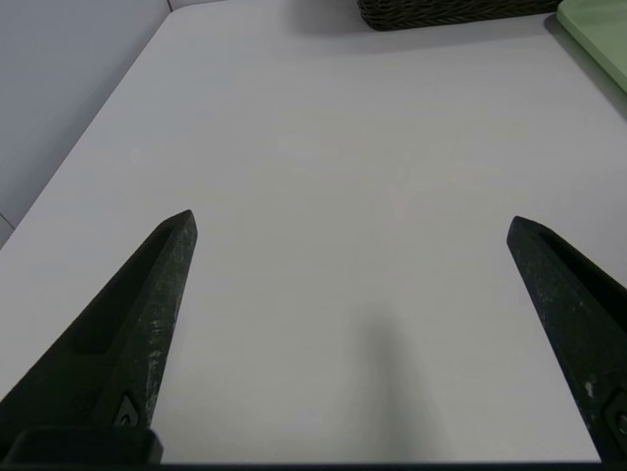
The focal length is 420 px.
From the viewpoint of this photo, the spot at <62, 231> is 27.6 centimetres away.
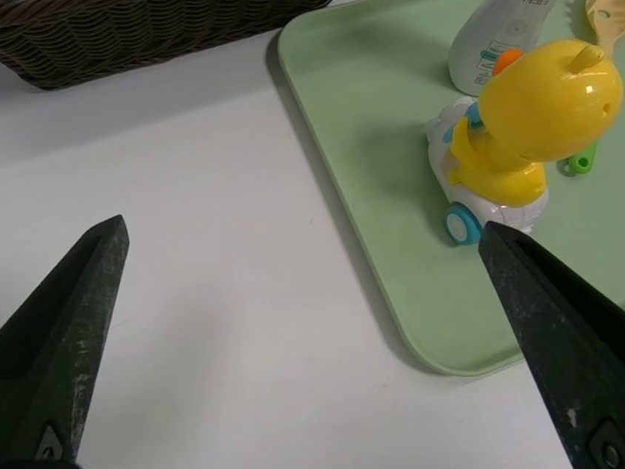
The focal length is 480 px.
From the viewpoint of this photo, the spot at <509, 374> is 27.5 centimetres away.
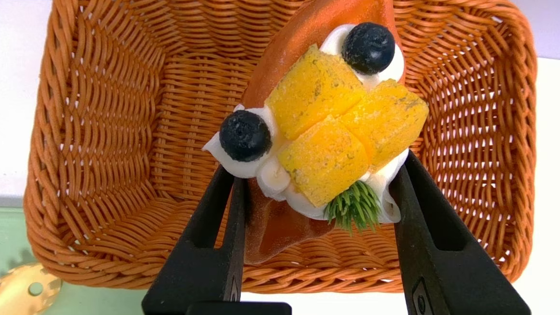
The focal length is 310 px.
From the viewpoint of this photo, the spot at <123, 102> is 21.6 centimetres away.
